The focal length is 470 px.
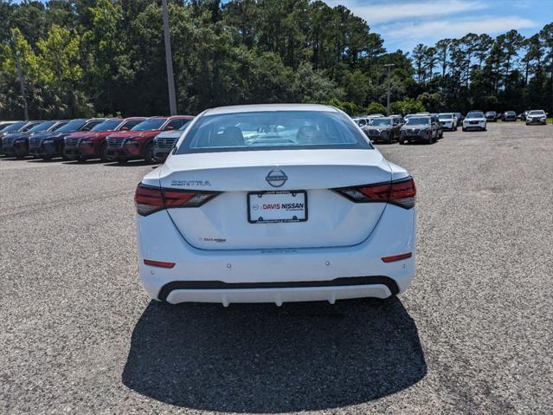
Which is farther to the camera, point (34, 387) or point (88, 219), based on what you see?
point (88, 219)

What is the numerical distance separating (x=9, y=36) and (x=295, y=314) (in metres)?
86.7

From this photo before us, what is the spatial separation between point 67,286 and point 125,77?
44.7 metres

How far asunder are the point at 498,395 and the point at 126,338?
247cm

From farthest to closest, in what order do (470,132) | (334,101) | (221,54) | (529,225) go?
(334,101) → (221,54) → (470,132) → (529,225)

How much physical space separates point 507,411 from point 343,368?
37.0 inches

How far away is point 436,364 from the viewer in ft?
9.76

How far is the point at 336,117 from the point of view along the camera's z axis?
163 inches

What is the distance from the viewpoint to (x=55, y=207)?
867 cm

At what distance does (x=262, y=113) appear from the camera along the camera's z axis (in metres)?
4.21

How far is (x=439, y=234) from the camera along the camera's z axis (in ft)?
20.0

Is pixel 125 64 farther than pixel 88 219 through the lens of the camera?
Yes

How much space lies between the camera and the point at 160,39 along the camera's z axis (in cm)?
4525

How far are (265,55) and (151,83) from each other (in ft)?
54.0

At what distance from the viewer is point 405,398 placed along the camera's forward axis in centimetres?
262

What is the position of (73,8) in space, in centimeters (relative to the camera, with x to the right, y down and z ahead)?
(-3141, -3087, 7212)

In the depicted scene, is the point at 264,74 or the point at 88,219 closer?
the point at 88,219

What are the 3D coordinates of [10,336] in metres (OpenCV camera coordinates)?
(-1.97, 0.96, 3.45)

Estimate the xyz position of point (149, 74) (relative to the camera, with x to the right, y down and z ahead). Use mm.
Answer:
(-12678, -13195, 46344)

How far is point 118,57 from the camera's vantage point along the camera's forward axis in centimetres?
4538

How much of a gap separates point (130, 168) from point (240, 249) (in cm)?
1327

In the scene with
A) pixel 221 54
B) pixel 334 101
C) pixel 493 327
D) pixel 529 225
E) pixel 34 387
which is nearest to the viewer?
pixel 34 387

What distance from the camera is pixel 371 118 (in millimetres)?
30328
